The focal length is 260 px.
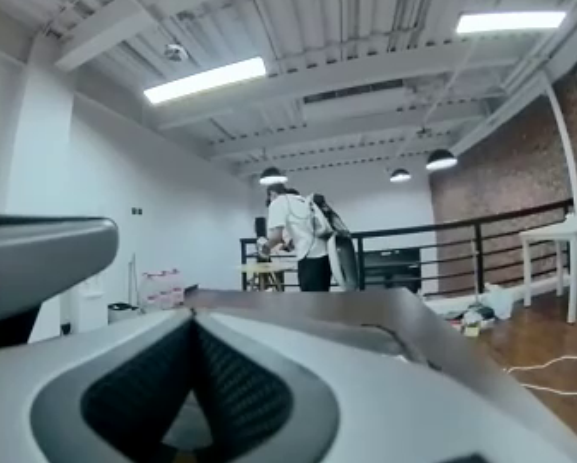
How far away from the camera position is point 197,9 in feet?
5.418

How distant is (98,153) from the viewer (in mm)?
2317

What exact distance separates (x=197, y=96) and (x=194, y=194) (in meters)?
1.869

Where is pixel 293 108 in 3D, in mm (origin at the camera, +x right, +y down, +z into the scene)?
(175, -2034, 4128)

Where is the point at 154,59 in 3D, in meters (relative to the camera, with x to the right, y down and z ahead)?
(-1.388, -1.919, 2.167)

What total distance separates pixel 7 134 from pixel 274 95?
306.6 cm

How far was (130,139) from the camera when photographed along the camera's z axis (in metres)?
2.822

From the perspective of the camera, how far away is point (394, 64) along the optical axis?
2.859 meters

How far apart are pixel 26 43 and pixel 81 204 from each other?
1.811 metres

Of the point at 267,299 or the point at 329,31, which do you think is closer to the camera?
the point at 267,299

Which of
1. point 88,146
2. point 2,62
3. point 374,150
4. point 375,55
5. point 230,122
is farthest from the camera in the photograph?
point 374,150

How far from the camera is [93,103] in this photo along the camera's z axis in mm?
2104

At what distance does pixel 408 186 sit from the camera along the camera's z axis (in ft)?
18.731

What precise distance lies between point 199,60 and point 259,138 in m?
2.608

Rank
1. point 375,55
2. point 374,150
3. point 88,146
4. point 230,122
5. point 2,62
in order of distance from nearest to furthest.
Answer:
point 2,62, point 88,146, point 375,55, point 230,122, point 374,150

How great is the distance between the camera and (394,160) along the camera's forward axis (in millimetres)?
5747

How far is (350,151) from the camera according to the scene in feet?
18.797

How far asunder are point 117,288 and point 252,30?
3361 millimetres

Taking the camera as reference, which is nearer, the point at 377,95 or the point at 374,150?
the point at 377,95

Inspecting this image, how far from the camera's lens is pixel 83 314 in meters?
1.907

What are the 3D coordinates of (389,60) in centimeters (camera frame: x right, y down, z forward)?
(140.1, -200.2, 287.1)

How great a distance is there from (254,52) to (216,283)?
4.331 m
